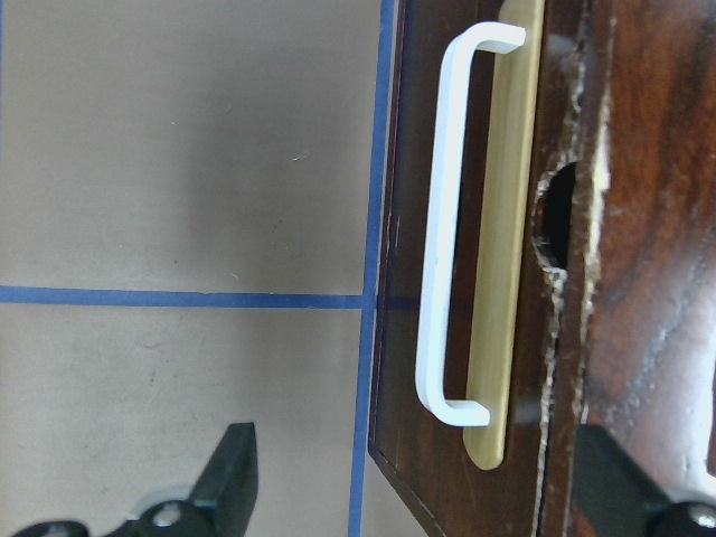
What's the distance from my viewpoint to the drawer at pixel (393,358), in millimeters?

355 millimeters

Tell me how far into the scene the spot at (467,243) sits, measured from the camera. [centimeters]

24.9 centimeters

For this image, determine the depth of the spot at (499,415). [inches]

8.7 inches

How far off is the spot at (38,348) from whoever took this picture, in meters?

0.327 meters

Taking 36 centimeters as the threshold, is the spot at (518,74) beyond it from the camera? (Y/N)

N

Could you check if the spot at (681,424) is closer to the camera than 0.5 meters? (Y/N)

Y

